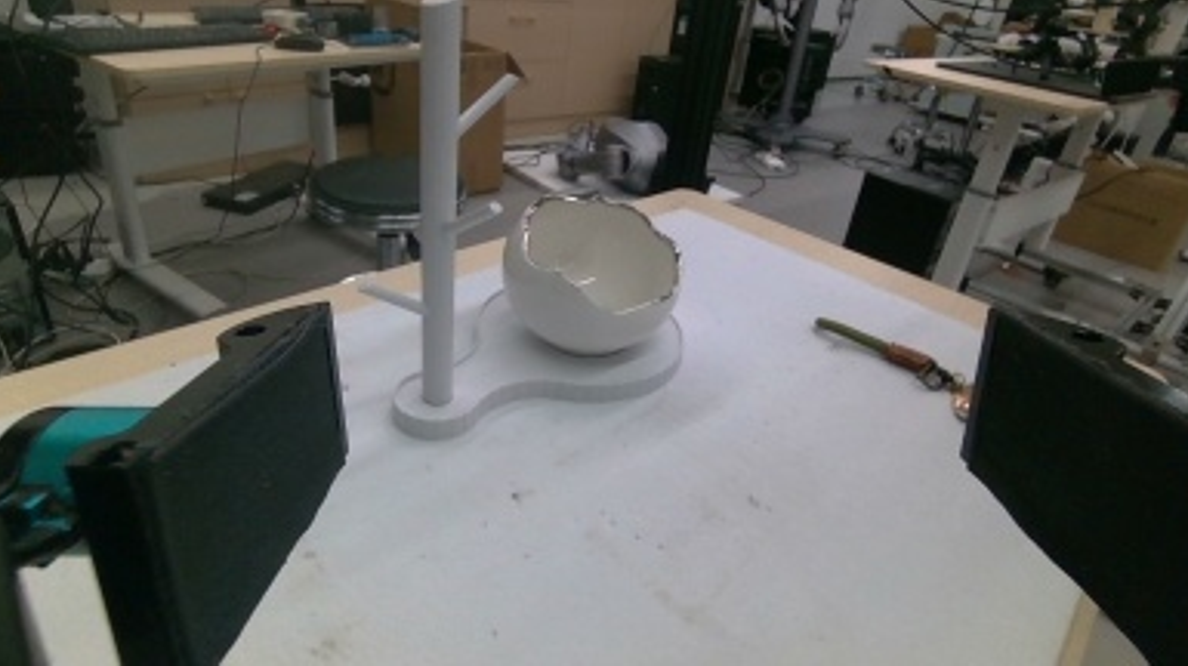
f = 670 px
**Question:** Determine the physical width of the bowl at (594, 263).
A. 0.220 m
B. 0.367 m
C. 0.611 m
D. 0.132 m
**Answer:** D. 0.132 m

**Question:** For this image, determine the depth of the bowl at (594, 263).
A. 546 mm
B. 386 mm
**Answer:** A. 546 mm

